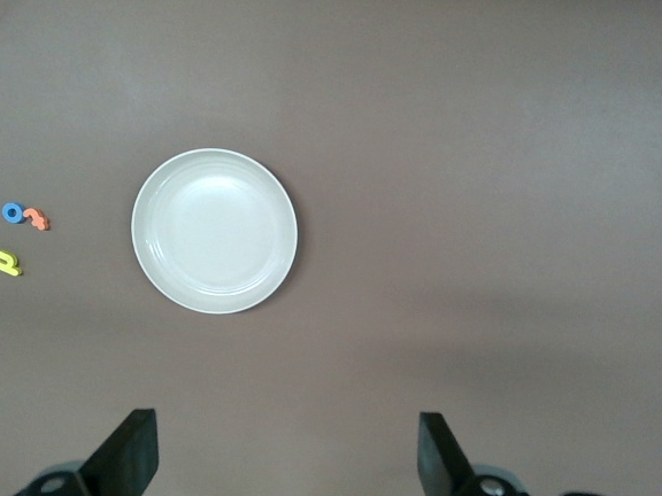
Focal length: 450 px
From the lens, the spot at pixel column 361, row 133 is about 53.2 cm away.
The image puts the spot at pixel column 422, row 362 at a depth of 57.9 cm.
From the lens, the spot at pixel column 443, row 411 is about 59.1 cm away.
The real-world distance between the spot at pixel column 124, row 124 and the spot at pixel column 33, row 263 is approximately 21.8 cm.
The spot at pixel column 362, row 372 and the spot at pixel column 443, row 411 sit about 12.2 cm from each other.
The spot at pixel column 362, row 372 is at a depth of 58.2 cm.
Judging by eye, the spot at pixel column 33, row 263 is 56.0 cm from the camera.
